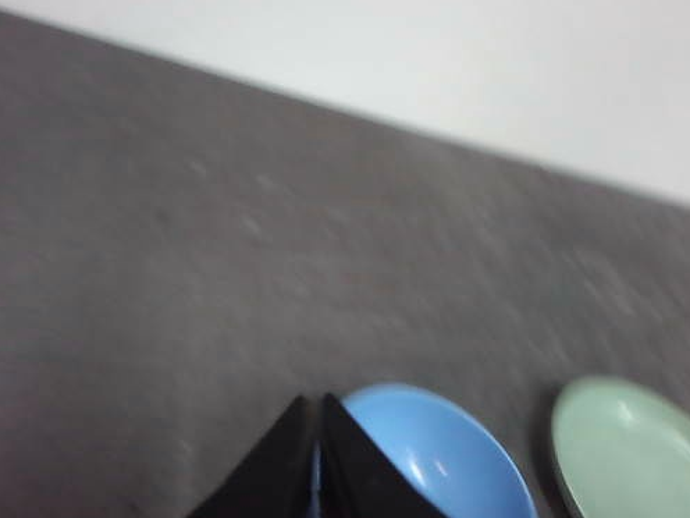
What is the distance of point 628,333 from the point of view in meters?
0.670

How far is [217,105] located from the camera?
668mm

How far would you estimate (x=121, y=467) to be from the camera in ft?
1.142

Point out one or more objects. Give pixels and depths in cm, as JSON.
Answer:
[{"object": "blue bowl", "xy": [445, 462], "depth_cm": 40.9}, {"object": "green plate", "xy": [661, 486], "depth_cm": 51.7}]

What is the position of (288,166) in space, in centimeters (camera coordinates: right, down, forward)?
(-5.7, -9.4, 63.6)

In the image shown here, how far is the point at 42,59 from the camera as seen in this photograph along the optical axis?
0.598m

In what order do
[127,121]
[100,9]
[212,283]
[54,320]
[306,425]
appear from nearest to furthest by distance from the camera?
[306,425], [54,320], [212,283], [127,121], [100,9]

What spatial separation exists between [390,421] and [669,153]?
2.375ft

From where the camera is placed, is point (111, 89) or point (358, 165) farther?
point (358, 165)

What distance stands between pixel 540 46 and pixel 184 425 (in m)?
0.622

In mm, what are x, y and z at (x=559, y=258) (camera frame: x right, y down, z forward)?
(242, -1, 726)

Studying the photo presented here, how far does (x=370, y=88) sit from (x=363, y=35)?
2.62 inches

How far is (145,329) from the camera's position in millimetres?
420

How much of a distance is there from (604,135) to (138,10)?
619 millimetres

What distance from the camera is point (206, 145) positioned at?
60.5 centimetres

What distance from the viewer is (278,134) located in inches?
26.56

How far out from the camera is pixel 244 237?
530 millimetres

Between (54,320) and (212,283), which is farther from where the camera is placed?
(212,283)
